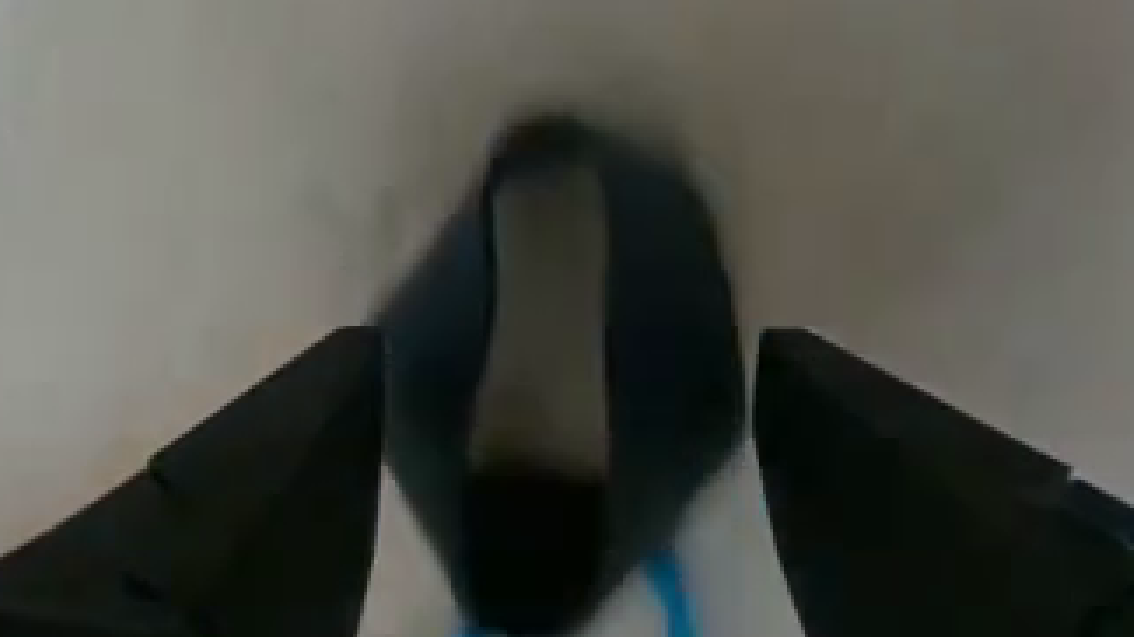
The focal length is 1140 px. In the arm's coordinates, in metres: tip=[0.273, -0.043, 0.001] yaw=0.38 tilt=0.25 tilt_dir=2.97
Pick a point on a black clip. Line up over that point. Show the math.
Black clip: pixel (551, 365)
Spot straight below the gripper: (565, 380)
Error right in the image: about 0.000 m
Error up in the image: about 0.004 m
Image right, in the arm's axes = (cos(yaw), sin(yaw)) = (cos(0.38), sin(0.38)) = (0.929, 0.371)
Image up, in the arm's axes = (-sin(yaw), cos(yaw)) = (-0.371, 0.929)
Move = error right * image right + error up * image up = 0.000 * (0.929, 0.371) + 0.004 * (-0.371, 0.929) = (-0.001, 0.004) m
Target = tip + move = (0.273, -0.043) + (-0.001, 0.004) = (0.272, -0.039) m
Distance to move = sqrt((-0.001)^2 + 0.004^2) = 0.004 m
Already lined up (within 0.02 m)? 0.004 < 0.02, so yes
